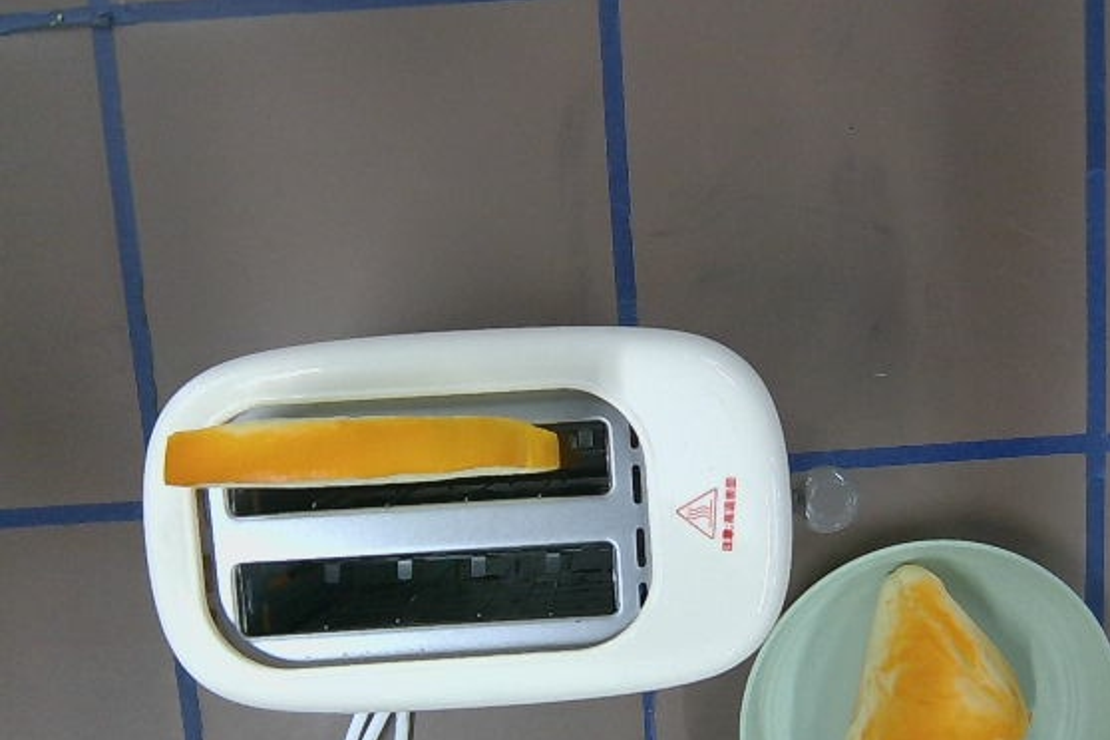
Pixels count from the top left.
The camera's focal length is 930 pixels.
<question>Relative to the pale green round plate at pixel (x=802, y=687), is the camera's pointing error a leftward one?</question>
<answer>yes</answer>
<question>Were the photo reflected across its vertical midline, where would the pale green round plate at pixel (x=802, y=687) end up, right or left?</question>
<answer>left</answer>
